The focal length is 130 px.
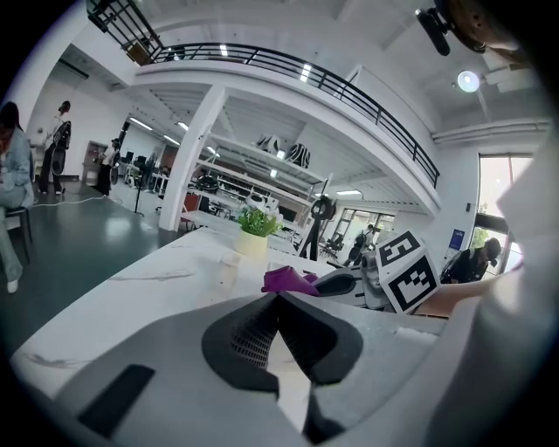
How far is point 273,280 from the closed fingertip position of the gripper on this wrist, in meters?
0.113

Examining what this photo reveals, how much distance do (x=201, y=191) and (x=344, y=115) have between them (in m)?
2.435

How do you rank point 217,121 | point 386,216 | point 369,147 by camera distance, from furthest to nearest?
point 386,216 → point 217,121 → point 369,147

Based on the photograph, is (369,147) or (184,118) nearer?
(369,147)

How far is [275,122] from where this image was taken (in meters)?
2.408

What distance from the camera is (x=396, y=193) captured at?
2.832 metres

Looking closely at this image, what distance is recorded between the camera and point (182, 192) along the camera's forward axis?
1.707 m

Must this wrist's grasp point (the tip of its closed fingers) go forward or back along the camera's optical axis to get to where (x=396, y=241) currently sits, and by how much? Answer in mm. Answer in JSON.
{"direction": "forward", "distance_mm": 37}

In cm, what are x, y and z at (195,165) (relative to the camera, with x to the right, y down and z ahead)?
(-123.7, -89.1, 168.3)

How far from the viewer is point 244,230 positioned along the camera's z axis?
18.11 inches

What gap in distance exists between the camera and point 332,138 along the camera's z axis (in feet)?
7.181

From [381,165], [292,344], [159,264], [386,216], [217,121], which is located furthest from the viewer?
[386,216]

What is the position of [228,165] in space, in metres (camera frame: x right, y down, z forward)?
(-1.980, -2.380, 4.816)

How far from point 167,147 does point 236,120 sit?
10.324ft

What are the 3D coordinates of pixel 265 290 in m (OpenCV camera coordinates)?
(-0.022, 0.113, 0.213)

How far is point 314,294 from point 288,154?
1973 mm

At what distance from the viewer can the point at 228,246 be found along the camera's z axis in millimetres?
465

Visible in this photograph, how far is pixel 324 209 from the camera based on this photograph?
89.5 centimetres

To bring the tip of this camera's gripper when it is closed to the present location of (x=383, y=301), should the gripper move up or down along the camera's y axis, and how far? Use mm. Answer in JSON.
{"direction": "down", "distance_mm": 40}

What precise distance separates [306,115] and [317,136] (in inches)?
33.84

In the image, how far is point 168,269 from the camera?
22.8cm

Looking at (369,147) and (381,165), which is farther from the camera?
(381,165)

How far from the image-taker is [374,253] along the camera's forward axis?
0.171 metres

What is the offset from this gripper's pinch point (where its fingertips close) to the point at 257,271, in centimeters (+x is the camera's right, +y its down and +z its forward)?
(-7.0, 8.6, 26.5)

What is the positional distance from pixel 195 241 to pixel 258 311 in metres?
0.422

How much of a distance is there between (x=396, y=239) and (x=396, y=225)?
4.751 m
